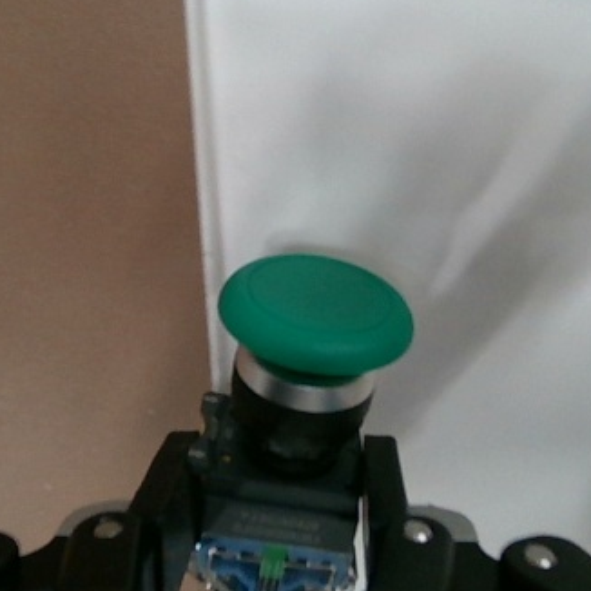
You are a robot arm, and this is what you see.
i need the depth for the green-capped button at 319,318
approximately 13.3 cm
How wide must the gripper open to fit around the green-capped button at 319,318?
approximately 3.8 cm
